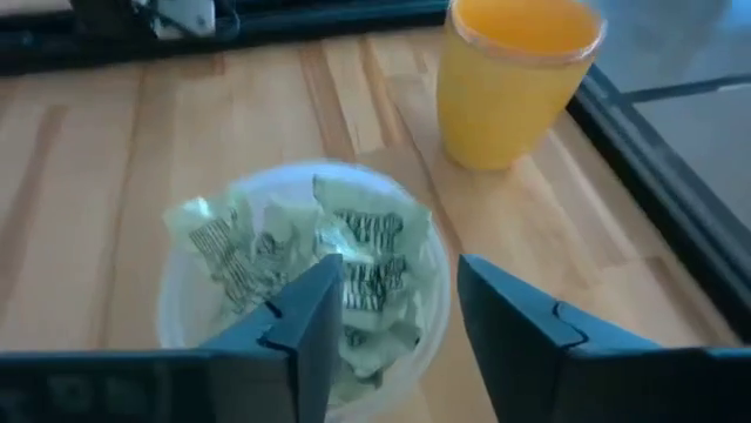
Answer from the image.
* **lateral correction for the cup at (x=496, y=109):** right
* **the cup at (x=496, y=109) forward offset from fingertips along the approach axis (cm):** 13.2
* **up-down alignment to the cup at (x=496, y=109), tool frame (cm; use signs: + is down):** -3.2
